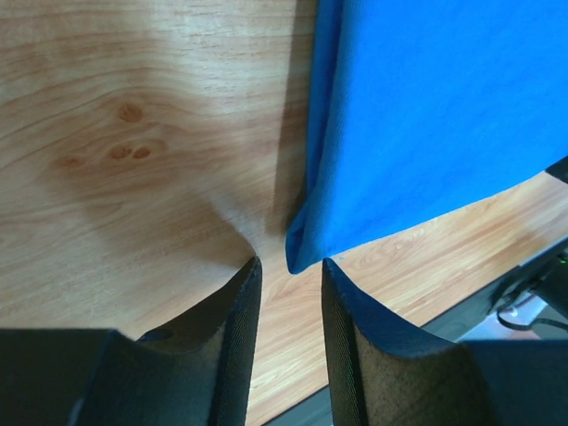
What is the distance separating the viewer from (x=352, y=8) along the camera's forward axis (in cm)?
8.9

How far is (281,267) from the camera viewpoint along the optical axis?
0.16 meters

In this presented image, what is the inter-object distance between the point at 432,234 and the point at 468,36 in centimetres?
13.6

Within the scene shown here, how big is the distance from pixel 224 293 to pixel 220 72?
0.198 ft

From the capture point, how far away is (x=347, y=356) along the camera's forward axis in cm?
7.9

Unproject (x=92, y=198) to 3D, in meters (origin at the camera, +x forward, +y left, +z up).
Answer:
(0.096, 0.051, 0.004)

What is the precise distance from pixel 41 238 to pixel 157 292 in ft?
0.15

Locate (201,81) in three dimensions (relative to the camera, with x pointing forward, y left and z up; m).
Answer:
(0.092, 0.021, 0.033)

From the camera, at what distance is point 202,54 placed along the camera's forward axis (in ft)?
0.29

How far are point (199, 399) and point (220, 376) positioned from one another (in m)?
0.01

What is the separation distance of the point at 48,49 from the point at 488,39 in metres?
0.13

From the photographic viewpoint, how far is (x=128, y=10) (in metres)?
0.07

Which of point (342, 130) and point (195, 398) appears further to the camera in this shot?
point (342, 130)

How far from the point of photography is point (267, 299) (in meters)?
0.17

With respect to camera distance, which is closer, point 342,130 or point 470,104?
point 342,130

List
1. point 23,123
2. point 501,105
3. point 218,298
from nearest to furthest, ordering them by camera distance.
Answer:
point 23,123
point 218,298
point 501,105

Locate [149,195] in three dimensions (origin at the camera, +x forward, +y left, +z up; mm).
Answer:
(105, 39, 5)

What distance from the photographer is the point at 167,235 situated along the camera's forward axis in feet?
0.39

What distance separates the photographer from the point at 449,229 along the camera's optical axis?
0.24 meters

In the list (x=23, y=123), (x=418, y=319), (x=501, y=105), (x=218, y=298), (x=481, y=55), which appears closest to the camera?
(x=23, y=123)

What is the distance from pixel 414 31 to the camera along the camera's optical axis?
0.340 ft

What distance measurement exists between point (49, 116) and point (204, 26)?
4.0cm

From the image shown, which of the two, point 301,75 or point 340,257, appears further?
point 340,257
